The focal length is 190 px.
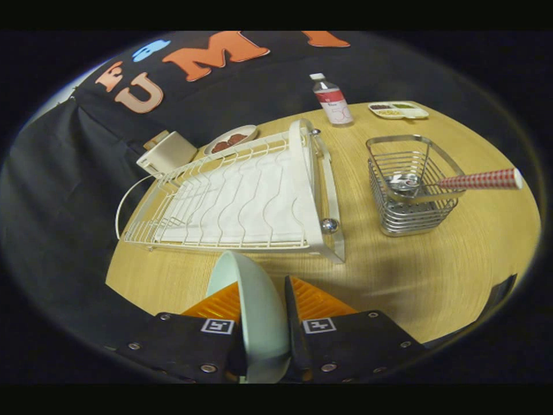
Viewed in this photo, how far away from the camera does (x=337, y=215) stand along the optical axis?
0.273 m

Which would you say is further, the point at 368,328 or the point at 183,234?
the point at 183,234

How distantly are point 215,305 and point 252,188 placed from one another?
0.305 meters

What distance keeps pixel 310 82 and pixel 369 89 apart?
8.32 inches

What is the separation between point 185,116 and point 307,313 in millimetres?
806

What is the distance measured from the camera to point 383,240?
22.3 cm

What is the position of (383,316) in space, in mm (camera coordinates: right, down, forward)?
(54, 60, 67)

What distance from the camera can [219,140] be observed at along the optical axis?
60.2cm

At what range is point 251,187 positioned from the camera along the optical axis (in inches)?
15.00

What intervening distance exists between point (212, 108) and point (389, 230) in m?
0.699

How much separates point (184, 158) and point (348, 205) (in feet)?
1.908

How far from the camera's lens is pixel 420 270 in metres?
0.171

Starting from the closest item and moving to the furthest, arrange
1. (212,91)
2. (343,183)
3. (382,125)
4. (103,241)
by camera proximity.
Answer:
(343,183) → (382,125) → (212,91) → (103,241)

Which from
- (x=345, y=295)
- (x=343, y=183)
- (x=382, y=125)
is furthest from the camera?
(x=382, y=125)

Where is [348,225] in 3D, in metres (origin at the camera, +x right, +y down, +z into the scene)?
(0.107, 0.030, 0.263)

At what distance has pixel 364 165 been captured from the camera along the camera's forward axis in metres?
0.322

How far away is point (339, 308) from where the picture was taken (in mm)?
89

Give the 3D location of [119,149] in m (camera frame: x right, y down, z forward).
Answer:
(-0.846, -0.381, 0.716)

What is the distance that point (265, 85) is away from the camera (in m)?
0.501

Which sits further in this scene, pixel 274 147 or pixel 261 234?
pixel 274 147

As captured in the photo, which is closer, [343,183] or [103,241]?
[343,183]

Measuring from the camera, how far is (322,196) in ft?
1.011

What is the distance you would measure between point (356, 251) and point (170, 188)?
1.816ft
